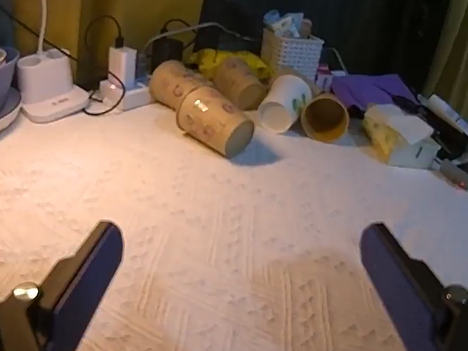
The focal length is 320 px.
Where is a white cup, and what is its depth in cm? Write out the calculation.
Location: (289, 95)
Opposite edges: (268, 94), (300, 112)
Apparent span = sqrt((300 - 268)**2 + (112 - 94)**2) = 37 px
True span ~ 5.5 cm
Depth = focal length * true span / apparent span = 320 * 5.5 / 37 = 47.6 cm
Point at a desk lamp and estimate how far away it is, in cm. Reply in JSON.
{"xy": [52, 95], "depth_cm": 42.7}
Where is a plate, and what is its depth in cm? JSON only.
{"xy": [2, 119], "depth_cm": 32.8}
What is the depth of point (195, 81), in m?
0.465
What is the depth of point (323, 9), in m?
0.859
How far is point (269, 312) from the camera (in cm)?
21.7
